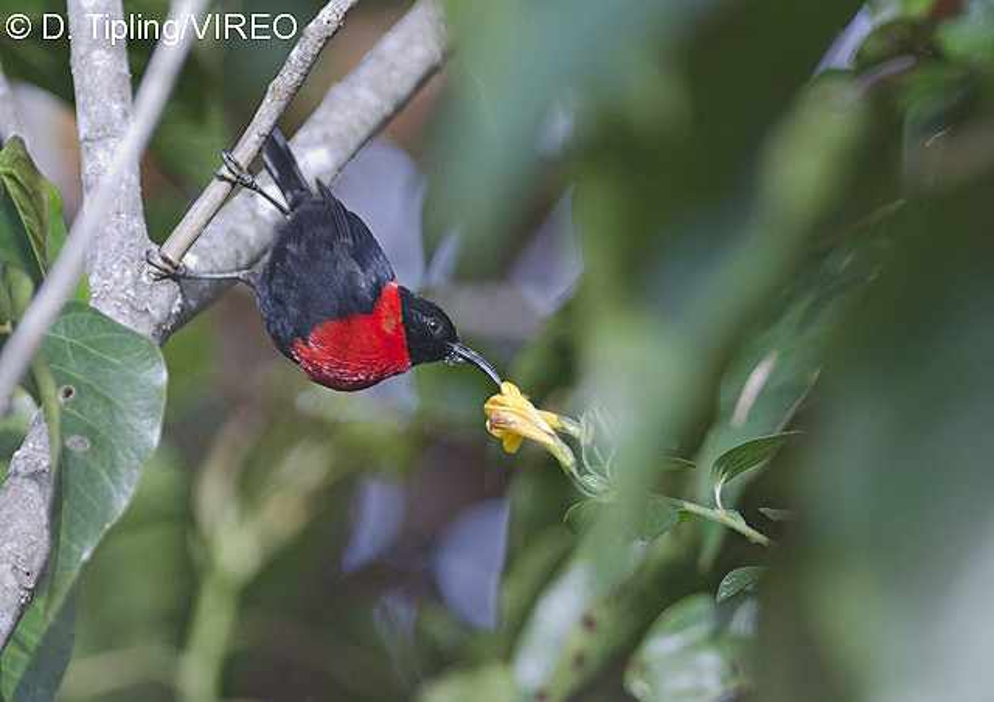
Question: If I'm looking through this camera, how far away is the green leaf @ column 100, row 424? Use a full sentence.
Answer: Along the camera's viewing axis, the green leaf @ column 100, row 424 is 19.0 in out.

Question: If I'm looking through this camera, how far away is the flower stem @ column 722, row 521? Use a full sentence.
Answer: Along the camera's viewing axis, the flower stem @ column 722, row 521 is 18.8 in out.

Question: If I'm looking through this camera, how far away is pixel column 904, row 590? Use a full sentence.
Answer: Along the camera's viewing axis, pixel column 904, row 590 is 13.8 in out.

